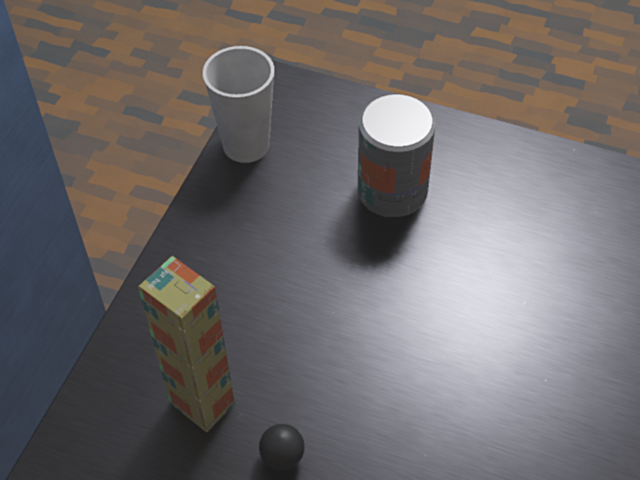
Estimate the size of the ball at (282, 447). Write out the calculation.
Real span ≈ 3.9 cm
Edges: (282, 424), (282, 470)
Span in pixels = 470 - 424 = 46 px
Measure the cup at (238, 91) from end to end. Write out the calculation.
Real span ≈ 12.4 cm
Edges: (238, 46), (238, 161)
Span in pixels = 161 - 46 = 115 px
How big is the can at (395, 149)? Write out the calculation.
Real span ≈ 12.5 cm
Edges: (394, 216), (397, 95)
Span in pixels = √((397 - 394)² + (216 - 95)²) = 121 px
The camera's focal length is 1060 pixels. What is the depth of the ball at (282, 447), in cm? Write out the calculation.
Depth = focal length · real span / span in pixels = 1060 · 3.9 / 46 = 89.9 cm
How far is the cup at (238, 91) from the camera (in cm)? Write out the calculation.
Depth = focal length · real span / span in pixels = 1060 · 12.4 / 115 = 114.3 cm
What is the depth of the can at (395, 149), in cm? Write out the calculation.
Depth = focal length · real span / span in pixels = 1060 · 12.5 / 121 = 109.5 cm
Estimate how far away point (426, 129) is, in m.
1.012
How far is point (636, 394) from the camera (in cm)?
96.5
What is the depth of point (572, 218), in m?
1.085
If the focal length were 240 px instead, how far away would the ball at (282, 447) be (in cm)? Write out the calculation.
Depth = focal length · real span / span in pixels = 240 · 3.9 / 46 = 20.3 cm
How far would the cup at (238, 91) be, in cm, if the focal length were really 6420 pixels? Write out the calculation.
Depth = focal length · real span / span in pixels = 6420 · 12.4 / 115 = 692.2 cm
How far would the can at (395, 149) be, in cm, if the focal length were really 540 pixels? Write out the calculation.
Depth = focal length · real span / span in pixels = 540 · 12.5 / 121 = 55.8 cm
